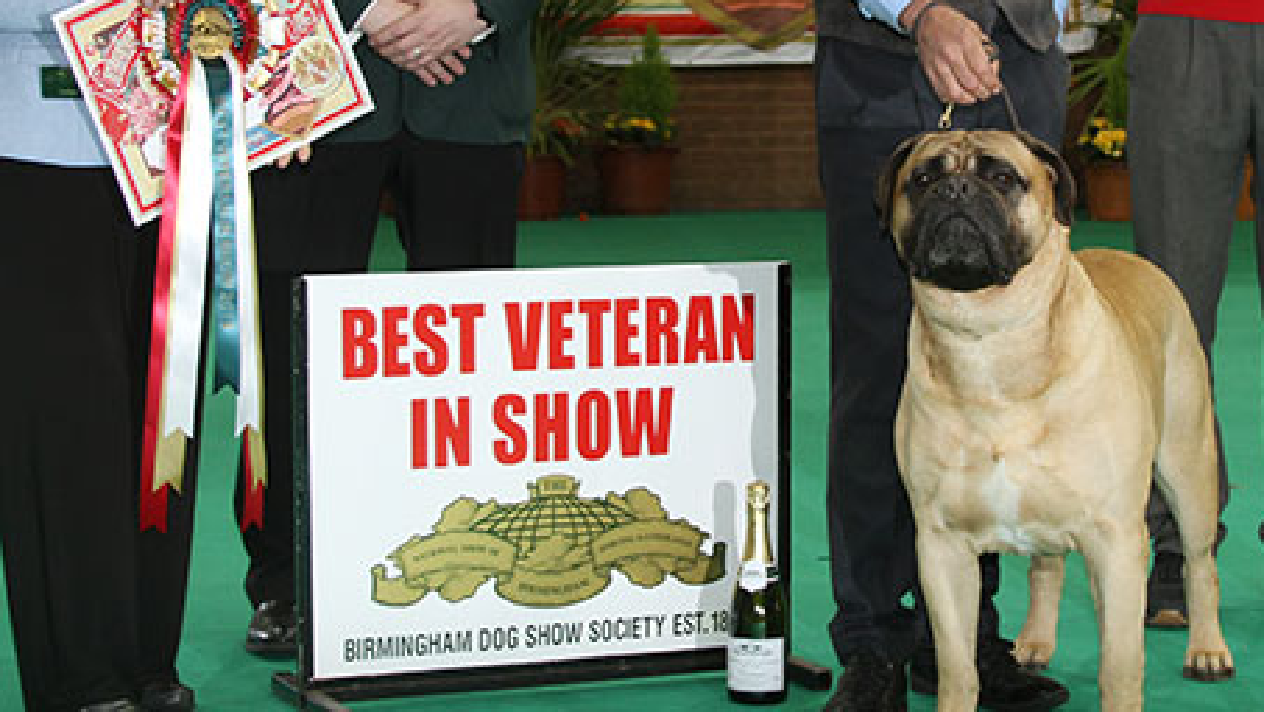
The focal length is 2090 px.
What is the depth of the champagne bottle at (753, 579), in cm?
340.8
